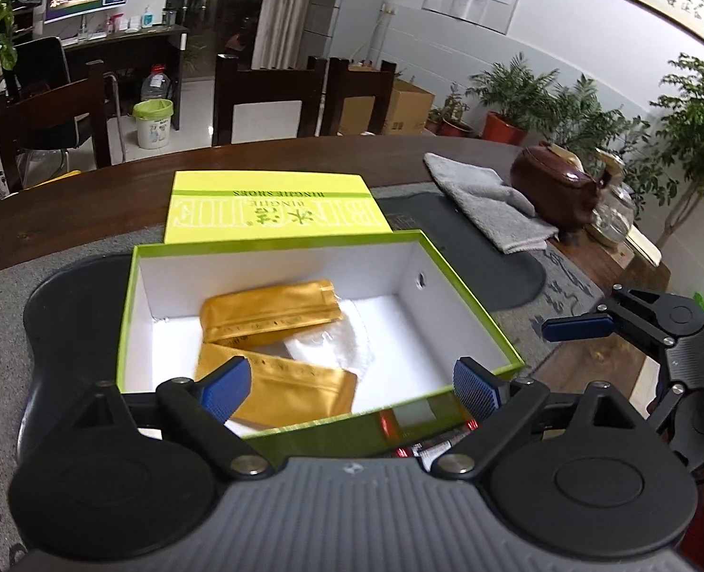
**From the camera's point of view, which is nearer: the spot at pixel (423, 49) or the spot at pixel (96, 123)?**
The spot at pixel (96, 123).

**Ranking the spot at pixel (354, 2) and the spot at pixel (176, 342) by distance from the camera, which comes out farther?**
The spot at pixel (354, 2).

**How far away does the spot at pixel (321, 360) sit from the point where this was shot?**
About 292 millimetres.

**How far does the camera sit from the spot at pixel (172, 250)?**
About 270 millimetres.

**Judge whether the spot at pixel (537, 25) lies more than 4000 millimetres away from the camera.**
No.

